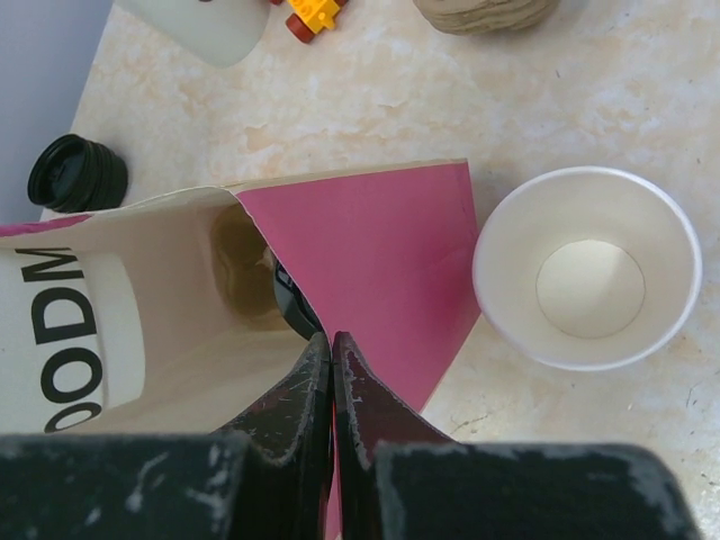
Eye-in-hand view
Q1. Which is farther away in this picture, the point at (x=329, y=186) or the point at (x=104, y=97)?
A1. point at (x=104, y=97)

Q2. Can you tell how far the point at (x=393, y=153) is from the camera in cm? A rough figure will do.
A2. 42

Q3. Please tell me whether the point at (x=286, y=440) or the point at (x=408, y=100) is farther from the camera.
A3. point at (x=408, y=100)

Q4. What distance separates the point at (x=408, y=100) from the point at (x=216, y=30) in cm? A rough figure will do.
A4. 21

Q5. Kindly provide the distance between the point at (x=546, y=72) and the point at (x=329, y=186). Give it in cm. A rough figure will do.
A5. 28

